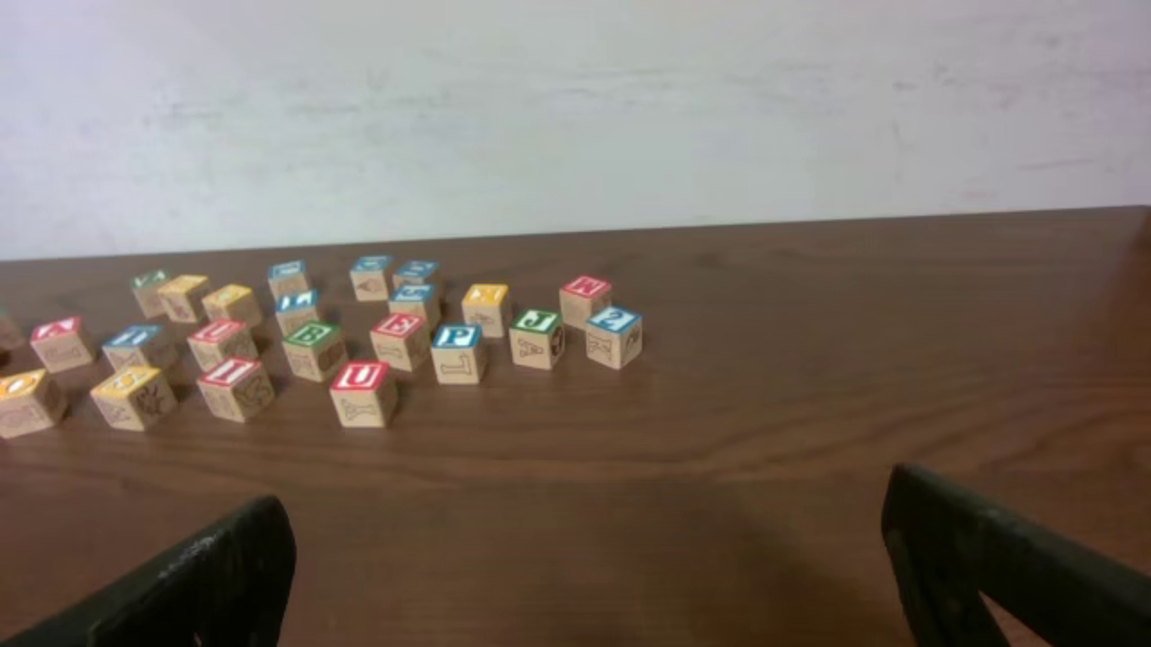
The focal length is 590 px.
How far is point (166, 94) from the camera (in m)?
0.562
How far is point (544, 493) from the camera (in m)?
0.319
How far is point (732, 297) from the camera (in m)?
0.486
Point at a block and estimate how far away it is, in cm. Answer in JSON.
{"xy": [365, 398], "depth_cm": 36.1}
